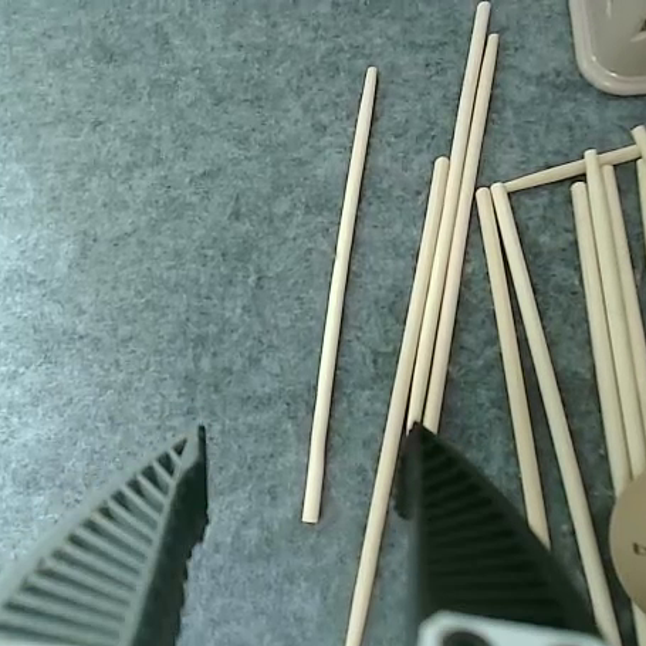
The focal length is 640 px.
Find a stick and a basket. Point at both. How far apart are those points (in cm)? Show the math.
Stick: at (364, 124), depth: about 27.4 cm
Basket: at (638, 46), depth: about 23.7 cm
Difference across the image: about 9.7 cm
Depth difference = 27.4 - 23.7 = 3.7 cm
Distance = sqrt(difference across the image^2 + depth difference^2) = sqrt(9.7^2 + 3.7^2) = 10.4 cm
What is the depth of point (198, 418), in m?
0.253
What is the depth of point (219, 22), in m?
0.303
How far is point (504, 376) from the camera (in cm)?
23.8
